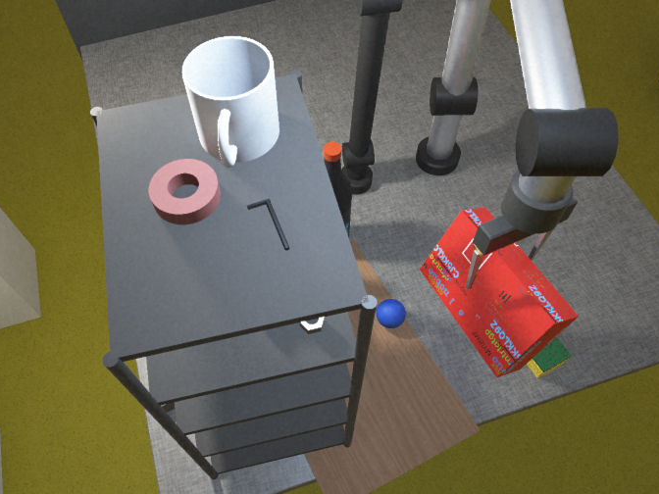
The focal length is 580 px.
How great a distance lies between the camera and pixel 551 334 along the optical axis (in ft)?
2.714

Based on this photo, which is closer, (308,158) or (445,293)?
(308,158)

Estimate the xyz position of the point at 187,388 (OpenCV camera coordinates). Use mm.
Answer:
(-156, 156, 626)

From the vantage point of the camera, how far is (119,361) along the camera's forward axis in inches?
19.71

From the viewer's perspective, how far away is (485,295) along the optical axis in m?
0.878

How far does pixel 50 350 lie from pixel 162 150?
66.16 inches

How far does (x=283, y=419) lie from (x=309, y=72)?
3.104 feet

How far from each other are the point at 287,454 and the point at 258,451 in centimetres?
5.1

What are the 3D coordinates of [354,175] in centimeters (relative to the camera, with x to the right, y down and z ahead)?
(5.4, -15.4, 125.8)

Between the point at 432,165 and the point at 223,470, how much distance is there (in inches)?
30.20

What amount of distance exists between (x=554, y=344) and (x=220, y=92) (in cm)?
77.0

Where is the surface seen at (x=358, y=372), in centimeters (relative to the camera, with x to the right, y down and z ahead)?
(3.3, 14.7, 67.6)

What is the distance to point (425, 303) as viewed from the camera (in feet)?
3.798

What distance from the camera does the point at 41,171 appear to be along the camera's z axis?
2.435 m

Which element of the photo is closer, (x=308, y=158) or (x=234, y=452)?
(x=308, y=158)

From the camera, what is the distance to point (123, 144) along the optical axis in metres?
0.627

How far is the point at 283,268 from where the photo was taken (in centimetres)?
54.8

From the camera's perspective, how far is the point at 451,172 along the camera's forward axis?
4.341 ft

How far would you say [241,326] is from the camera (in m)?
0.516

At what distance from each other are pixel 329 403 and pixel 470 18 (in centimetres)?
69.4

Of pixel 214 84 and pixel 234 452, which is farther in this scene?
pixel 234 452
